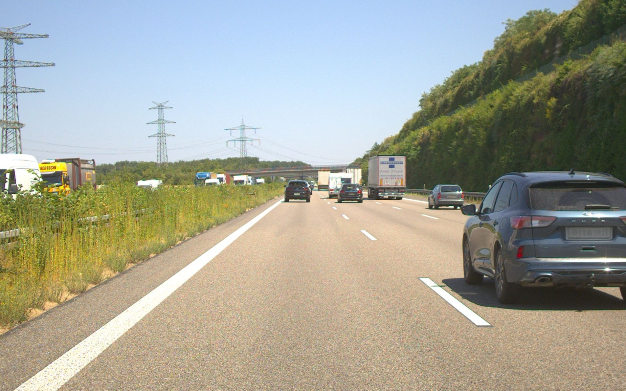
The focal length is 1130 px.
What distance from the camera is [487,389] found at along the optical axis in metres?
8.30

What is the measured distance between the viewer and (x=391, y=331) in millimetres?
11742

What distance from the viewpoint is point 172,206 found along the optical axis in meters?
32.5

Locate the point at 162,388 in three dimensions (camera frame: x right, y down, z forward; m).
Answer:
(-1.11, 1.41, 8.29)

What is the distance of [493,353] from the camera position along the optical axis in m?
10.1

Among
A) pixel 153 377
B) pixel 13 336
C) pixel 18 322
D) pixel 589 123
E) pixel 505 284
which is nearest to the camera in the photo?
pixel 153 377

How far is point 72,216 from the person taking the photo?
21.1m

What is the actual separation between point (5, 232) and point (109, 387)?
744cm

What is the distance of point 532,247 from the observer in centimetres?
1232

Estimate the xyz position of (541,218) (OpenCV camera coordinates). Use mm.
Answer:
(2506, 246, 12344)

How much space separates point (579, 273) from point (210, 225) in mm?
23053

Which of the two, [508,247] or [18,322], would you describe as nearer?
[18,322]

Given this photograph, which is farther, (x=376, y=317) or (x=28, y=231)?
(x=28, y=231)

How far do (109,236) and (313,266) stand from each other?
3751 mm

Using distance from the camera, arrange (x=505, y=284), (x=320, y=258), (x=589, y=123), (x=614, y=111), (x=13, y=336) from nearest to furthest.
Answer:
(x=13, y=336) → (x=505, y=284) → (x=320, y=258) → (x=614, y=111) → (x=589, y=123)

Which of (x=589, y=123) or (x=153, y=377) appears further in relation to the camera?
(x=589, y=123)

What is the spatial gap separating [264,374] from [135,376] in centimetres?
101

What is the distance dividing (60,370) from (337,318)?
4.20m

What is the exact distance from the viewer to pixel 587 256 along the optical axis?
38.9 feet

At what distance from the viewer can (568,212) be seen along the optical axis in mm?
12115

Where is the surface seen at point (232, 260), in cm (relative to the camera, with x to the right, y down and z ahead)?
(-156, 124, 2170)

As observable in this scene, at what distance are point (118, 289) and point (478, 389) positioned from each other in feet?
27.3

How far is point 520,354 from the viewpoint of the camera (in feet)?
33.0
